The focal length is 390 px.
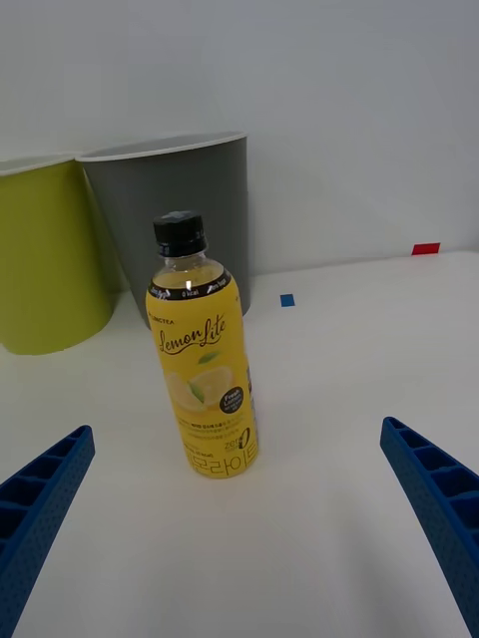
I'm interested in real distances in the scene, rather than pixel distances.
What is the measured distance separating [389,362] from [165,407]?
0.784ft

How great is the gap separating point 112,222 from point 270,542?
356 mm

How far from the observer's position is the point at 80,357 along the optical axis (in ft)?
1.638

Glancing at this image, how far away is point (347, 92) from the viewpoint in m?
0.528

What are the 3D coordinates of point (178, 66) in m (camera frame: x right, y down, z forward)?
(-0.075, -0.334, 0.506)

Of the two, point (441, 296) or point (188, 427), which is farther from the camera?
point (441, 296)

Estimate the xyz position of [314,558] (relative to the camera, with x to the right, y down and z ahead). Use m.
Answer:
(0.051, 0.152, 0.248)

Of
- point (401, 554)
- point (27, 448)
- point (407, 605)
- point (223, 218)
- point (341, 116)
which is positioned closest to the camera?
point (407, 605)

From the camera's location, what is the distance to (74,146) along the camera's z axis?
0.554 meters

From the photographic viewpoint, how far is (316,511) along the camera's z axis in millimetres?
276

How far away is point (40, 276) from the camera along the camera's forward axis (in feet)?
1.522

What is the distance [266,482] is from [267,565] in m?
0.063

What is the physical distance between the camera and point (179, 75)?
1.678 ft

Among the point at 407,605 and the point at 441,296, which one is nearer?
the point at 407,605

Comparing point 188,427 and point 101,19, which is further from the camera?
point 101,19

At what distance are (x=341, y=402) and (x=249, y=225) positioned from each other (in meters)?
0.349

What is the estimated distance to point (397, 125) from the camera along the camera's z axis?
551mm

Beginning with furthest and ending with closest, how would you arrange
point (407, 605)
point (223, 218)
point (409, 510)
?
point (223, 218)
point (409, 510)
point (407, 605)

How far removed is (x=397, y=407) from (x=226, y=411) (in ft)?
0.573

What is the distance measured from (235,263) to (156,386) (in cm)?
17.9

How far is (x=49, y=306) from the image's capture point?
486 millimetres

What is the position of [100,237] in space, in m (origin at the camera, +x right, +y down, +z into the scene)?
(-0.188, -0.117, 0.543)

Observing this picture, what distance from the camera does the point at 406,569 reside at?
0.236 metres
